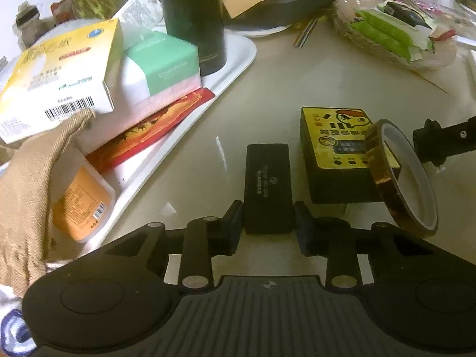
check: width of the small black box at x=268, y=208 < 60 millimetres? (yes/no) yes
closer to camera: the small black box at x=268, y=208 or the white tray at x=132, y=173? The small black box sits closer.
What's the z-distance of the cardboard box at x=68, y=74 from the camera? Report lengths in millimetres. 128 millimetres, roughly.
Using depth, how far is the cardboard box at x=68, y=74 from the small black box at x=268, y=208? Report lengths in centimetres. Best guess: 16.5 centimetres.
